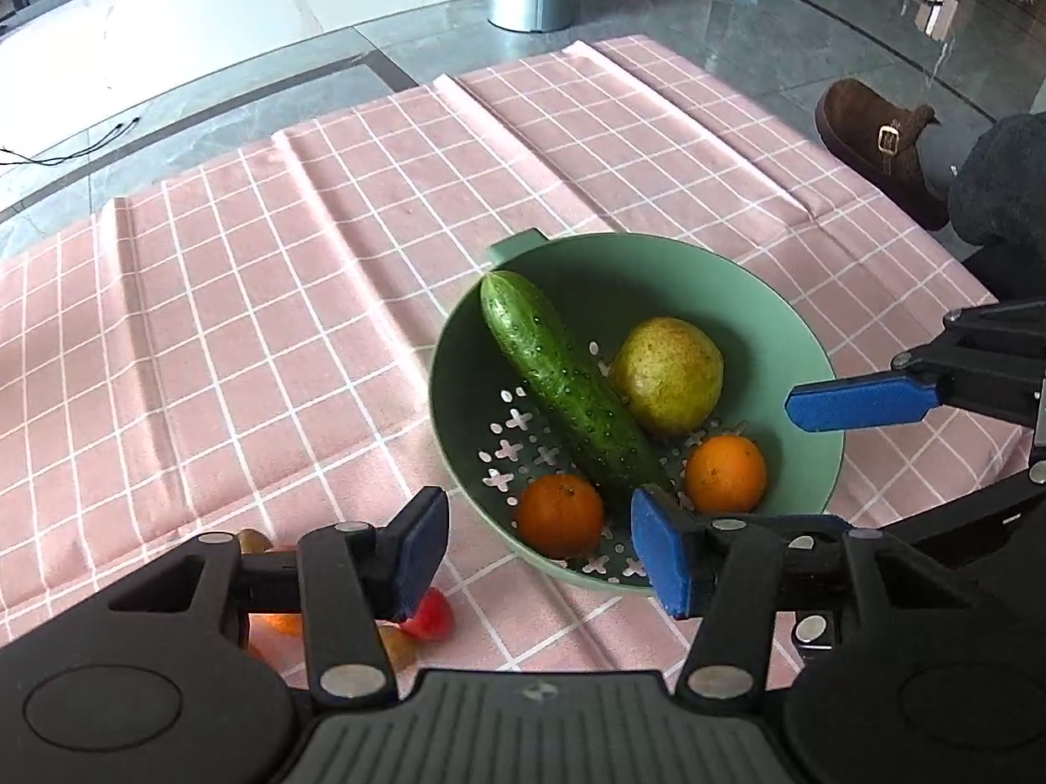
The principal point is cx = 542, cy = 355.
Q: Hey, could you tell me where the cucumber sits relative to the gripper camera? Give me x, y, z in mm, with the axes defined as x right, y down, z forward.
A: (11, 13, 294)
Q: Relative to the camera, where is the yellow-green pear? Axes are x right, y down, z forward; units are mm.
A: (64, 13, 306)
